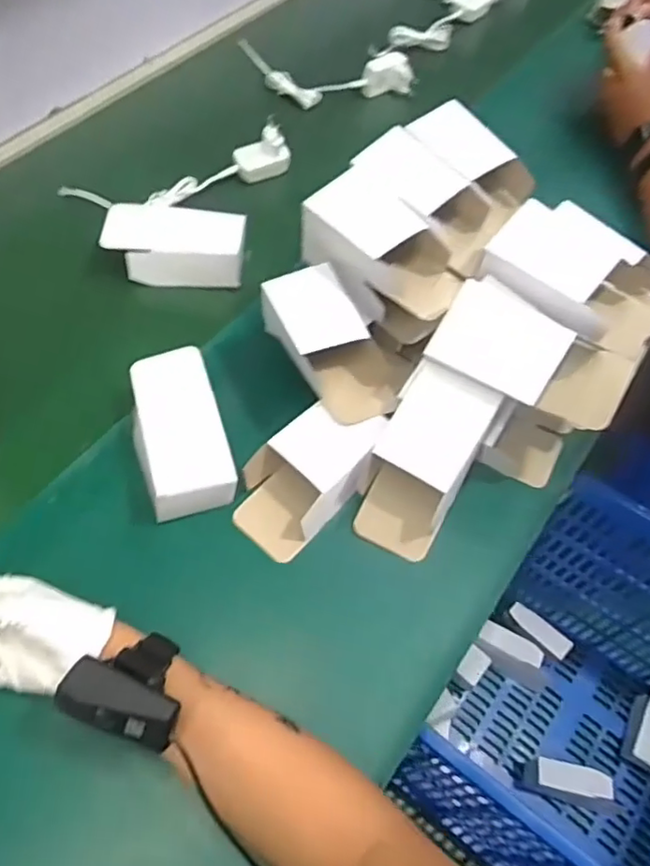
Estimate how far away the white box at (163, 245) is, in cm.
64.2
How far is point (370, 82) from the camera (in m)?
0.81
